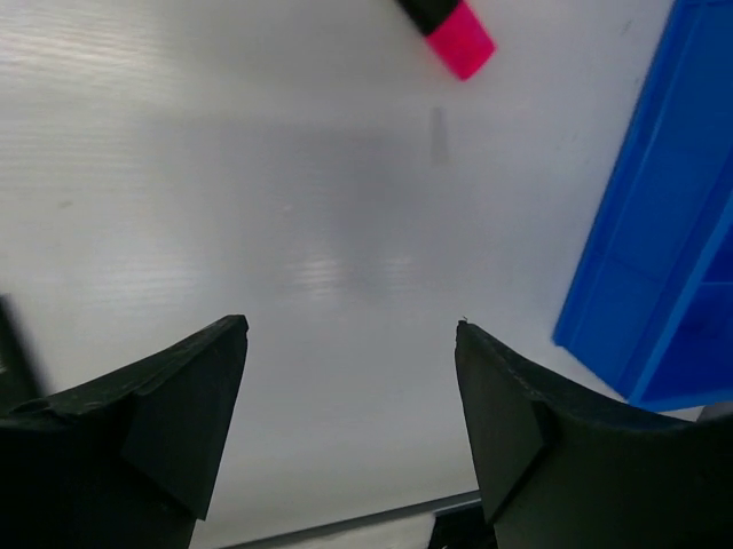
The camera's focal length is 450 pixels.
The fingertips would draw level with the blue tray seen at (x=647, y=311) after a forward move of 3in.
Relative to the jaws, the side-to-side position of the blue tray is 7in right.
